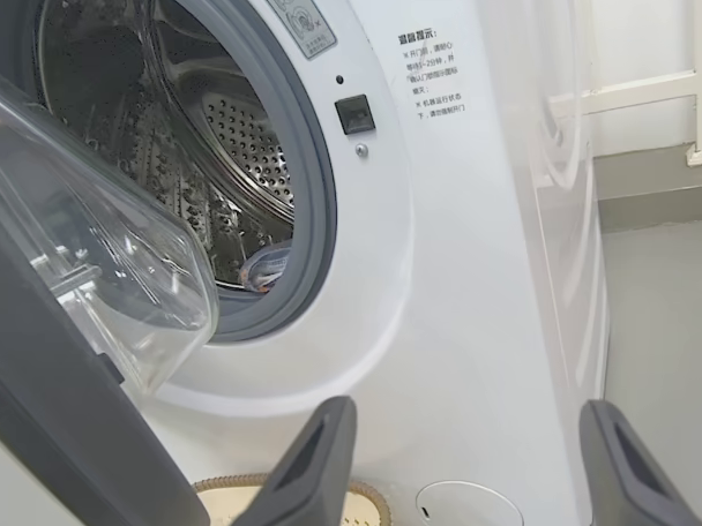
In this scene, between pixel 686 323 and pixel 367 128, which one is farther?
pixel 686 323

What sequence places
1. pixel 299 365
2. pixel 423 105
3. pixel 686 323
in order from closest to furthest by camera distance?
pixel 423 105
pixel 299 365
pixel 686 323

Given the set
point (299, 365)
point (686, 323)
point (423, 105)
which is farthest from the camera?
point (686, 323)

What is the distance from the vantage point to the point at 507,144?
330mm

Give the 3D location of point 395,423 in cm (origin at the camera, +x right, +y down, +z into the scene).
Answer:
(3.8, 14.1, 47.7)

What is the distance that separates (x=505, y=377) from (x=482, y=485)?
0.131 metres

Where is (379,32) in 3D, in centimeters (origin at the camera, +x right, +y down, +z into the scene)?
(1.7, -12.7, 32.8)

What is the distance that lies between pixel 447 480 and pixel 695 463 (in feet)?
0.955

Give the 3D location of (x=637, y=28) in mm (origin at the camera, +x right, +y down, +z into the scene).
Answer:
(515, -427, 980)

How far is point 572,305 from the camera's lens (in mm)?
465

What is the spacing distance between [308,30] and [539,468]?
0.369 m

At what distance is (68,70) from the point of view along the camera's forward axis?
1.926ft

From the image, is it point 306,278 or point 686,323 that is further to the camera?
point 686,323

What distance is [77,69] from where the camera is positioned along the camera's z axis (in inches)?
23.78

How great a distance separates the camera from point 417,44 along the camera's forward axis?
0.322m

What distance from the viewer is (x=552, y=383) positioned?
394 millimetres

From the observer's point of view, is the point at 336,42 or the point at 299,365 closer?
the point at 336,42

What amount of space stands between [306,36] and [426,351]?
229 mm

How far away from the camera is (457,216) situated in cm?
35.9

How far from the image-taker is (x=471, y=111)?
0.326 m

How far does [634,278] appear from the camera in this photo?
896mm

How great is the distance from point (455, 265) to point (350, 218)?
8.8cm

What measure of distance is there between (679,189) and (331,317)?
81.1 cm
